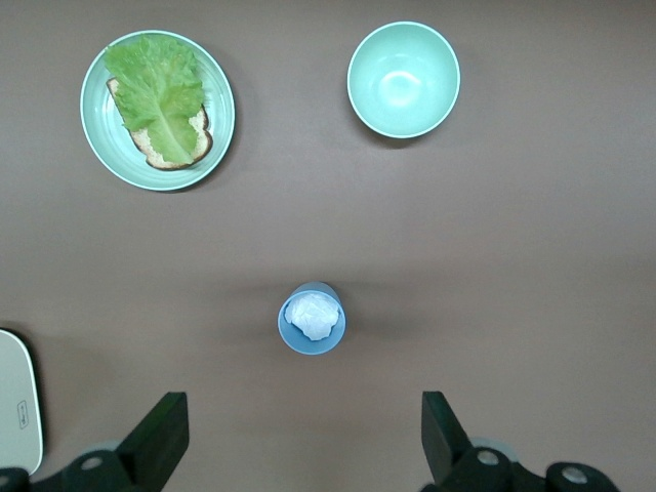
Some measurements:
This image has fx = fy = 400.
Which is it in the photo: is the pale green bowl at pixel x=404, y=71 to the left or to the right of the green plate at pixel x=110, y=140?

right

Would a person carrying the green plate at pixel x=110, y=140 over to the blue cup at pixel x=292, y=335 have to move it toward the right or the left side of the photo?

right

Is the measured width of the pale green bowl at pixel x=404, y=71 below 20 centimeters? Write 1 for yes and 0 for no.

1

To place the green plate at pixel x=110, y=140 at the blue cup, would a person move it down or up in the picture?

down

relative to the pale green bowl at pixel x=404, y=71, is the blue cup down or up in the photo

down

